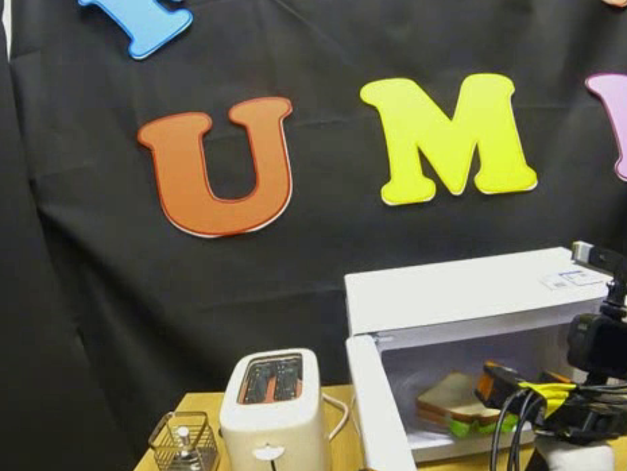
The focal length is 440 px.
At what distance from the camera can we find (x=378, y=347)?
0.434 meters

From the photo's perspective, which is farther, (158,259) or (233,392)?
(158,259)

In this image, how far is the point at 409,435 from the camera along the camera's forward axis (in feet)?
1.702

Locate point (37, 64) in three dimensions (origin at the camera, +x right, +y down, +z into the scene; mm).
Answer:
(-582, -465, 744)

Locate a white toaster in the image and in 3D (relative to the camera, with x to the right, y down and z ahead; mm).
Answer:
(277, 427), at (-34, 230, 415)

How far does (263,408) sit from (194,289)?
1.366ft

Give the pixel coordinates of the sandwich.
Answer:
(452,404)

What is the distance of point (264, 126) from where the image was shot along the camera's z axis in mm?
818

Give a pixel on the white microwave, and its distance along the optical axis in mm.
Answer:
(472, 302), 483 mm

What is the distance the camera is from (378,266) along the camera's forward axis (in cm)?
84.3

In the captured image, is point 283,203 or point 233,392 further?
point 283,203

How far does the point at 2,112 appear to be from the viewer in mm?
673

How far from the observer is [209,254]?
0.811m

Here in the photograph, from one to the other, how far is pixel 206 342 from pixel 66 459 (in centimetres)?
41.7

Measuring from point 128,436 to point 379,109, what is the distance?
0.986 metres

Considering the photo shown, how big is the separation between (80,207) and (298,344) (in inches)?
21.22

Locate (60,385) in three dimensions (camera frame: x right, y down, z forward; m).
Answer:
(-0.494, 0.323, 0.686)

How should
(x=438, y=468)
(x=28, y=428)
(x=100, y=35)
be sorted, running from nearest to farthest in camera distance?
(x=438, y=468) < (x=28, y=428) < (x=100, y=35)

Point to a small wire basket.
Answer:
(186,451)

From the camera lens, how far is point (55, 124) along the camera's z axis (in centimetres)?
76.1

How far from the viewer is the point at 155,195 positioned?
2.636ft
